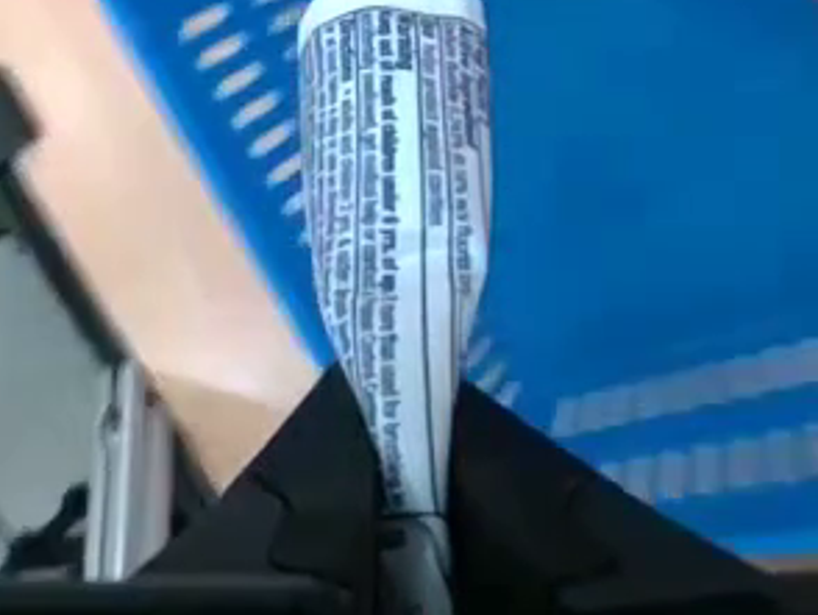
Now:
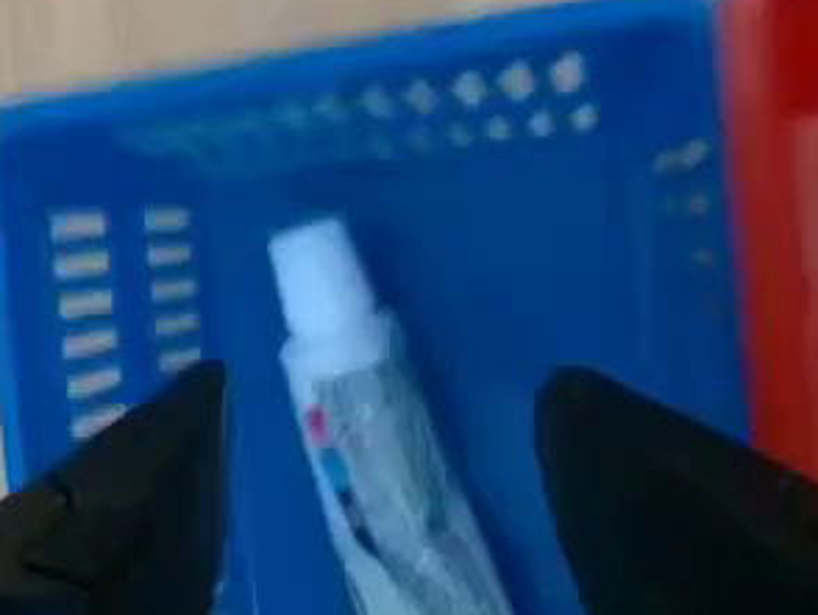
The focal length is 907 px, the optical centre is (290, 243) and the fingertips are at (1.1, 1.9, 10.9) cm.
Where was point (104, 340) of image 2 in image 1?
[261, 108]
